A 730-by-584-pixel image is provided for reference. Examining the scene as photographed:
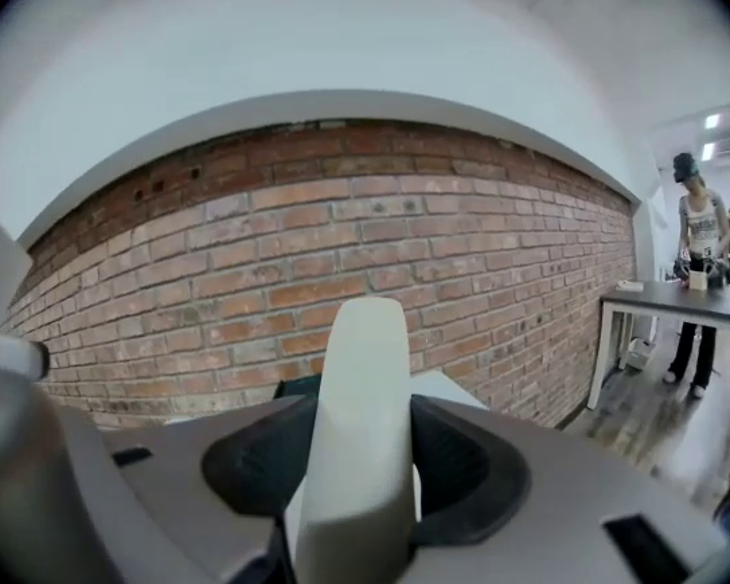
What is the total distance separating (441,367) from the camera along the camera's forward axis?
560 mm

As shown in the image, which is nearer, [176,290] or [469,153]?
[176,290]

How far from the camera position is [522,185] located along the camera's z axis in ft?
1.982

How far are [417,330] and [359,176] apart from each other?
435 mm

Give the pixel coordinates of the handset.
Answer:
(354, 451)

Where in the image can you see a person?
(699,263)

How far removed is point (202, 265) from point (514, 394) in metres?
1.127

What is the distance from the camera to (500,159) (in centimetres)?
57.5

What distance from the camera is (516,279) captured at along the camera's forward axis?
2.011ft

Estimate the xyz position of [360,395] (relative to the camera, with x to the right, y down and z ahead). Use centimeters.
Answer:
(-0.2, 4.9, 9.0)

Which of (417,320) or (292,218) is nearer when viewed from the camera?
(292,218)

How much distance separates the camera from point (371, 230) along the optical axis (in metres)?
0.494

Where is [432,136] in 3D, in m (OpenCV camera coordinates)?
(0.203, -0.472, 0.512)

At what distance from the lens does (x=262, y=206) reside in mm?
436

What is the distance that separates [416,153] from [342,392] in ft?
2.054

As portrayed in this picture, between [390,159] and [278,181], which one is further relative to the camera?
[390,159]

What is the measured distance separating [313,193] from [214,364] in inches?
19.59

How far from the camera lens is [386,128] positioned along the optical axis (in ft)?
1.581

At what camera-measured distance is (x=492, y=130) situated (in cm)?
48.1
